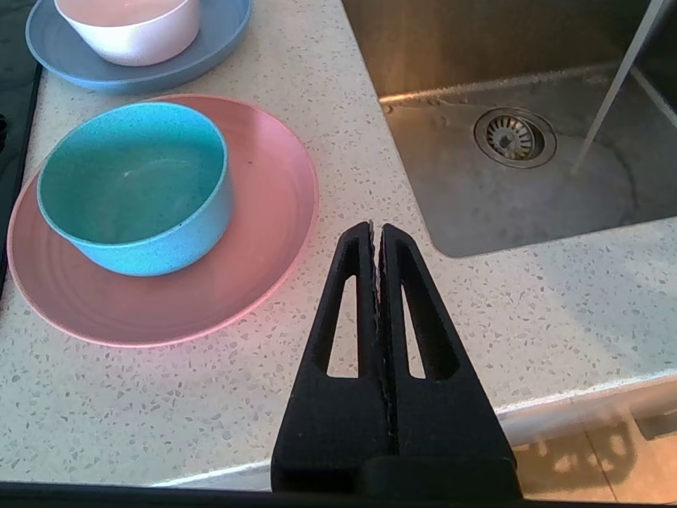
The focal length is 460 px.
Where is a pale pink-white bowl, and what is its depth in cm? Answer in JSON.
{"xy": [138, 32], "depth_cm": 36.8}
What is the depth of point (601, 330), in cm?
28.6
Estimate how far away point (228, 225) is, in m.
0.323
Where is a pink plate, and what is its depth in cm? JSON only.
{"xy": [116, 309], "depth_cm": 29.3}
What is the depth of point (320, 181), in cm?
34.6
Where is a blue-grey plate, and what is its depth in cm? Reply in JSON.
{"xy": [60, 50], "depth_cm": 39.6}
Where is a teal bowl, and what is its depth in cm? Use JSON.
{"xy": [135, 192], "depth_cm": 32.7}
